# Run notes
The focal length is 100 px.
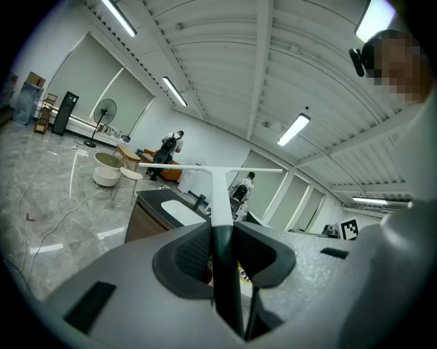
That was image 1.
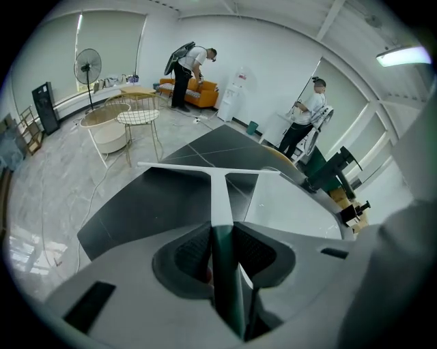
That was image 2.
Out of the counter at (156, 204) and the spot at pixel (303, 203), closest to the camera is the counter at (156, 204).
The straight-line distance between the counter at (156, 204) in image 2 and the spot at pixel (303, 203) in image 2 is 0.4 m.
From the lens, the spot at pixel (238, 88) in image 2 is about 1.8 m away.
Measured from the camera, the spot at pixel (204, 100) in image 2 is 2.1 m away.
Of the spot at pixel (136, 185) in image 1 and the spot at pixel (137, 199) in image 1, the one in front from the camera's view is the spot at pixel (137, 199) in image 1.
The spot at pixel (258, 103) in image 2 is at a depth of 2.1 m.
